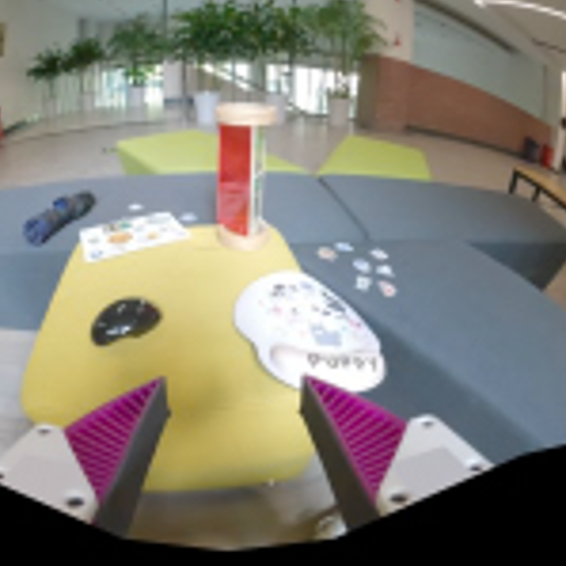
From the camera's viewpoint, is the white printed sheet located at 138,237 closer in than the small dark mouse located at 131,320? Format: JSON
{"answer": false}
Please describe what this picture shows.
A two-fingered gripper faces a yellow surface holding a black computer mouse, a white mouse pad with a printed design, a printed sheet and an upright red cylindrical object, with grey seating and potted plants beyond.
The white printed sheet located at 138,237 to the small dark mouse located at 131,320, how far (centimetres)? Format: JSON
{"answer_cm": 25.7}
Camera distance of point 362,13 (centimetres)? Format: JSON
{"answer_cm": 318.6}
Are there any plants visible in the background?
Yes, several leafy green plants stand in the background.
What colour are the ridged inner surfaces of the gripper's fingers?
Magenta or purple.
